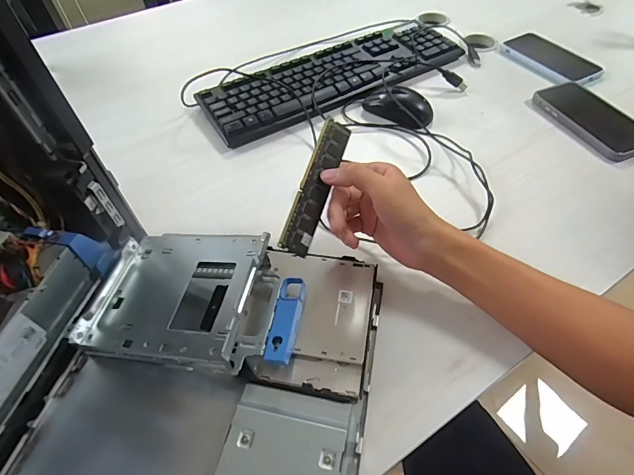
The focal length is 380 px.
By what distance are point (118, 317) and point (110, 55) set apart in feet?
1.98

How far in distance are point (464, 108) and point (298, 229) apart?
1.294 feet

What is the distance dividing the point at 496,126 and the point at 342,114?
0.23m

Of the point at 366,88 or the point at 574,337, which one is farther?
the point at 366,88

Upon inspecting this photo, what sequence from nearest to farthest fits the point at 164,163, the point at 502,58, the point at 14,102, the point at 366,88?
the point at 14,102
the point at 164,163
the point at 366,88
the point at 502,58

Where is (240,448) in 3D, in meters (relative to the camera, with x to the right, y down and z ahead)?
(-0.059, 0.163, 0.296)

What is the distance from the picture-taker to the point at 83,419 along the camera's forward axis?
0.33 metres

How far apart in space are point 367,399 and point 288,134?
14.83 inches

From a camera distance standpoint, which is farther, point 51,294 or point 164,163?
point 164,163

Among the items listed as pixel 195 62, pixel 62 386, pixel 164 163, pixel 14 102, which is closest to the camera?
pixel 14 102

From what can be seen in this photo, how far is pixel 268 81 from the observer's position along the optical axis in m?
0.60

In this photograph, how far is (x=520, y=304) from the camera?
12.91 inches

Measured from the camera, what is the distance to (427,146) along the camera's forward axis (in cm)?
51.2

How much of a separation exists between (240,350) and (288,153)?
0.29 metres

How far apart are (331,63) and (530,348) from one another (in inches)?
19.76

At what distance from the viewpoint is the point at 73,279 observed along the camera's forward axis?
366 millimetres

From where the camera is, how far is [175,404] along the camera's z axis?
0.33m

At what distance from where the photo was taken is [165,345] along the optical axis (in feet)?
1.03

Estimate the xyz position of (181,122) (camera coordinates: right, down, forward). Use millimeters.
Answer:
(-209, -178, 586)

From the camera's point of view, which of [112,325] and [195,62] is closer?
[112,325]

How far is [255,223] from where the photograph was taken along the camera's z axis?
0.47 meters

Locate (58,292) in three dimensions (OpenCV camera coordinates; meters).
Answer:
(-0.237, 0.051, 0.352)

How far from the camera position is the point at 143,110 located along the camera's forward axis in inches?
24.69
